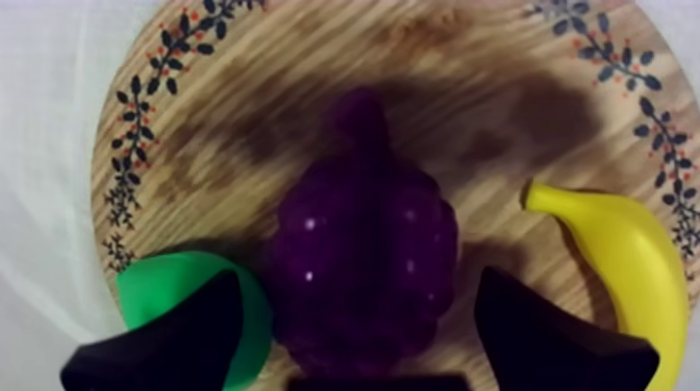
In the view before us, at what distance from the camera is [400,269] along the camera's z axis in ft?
0.400

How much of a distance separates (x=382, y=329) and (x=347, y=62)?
0.100 meters

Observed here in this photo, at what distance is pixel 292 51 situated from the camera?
154 millimetres

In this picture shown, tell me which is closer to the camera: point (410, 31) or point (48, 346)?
point (410, 31)

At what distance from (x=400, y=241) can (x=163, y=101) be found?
125 mm

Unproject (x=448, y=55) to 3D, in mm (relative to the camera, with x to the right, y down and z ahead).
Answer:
(38, -55, 145)

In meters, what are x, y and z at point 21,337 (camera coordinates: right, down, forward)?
(-0.315, 0.133, 0.273)

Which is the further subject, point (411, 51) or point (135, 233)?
point (135, 233)

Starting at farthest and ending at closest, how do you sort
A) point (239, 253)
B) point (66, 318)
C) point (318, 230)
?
point (66, 318), point (239, 253), point (318, 230)

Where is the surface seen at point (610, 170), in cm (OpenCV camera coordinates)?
(11.0, -1.2, 14.4)

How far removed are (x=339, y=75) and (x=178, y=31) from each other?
74mm

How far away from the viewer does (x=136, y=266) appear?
16.4 centimetres

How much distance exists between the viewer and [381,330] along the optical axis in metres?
0.126

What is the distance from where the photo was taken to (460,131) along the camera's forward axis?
0.156 metres

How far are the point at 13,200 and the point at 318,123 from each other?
0.244m

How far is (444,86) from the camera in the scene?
15.1cm

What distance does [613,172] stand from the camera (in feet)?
0.471

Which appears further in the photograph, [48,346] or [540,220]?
[48,346]

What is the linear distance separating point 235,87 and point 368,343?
0.377ft

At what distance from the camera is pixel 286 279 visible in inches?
5.30

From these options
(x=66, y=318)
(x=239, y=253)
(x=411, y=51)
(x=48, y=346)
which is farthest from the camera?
(x=48, y=346)

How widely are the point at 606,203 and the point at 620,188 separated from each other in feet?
0.067

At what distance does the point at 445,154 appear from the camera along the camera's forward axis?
0.160 meters
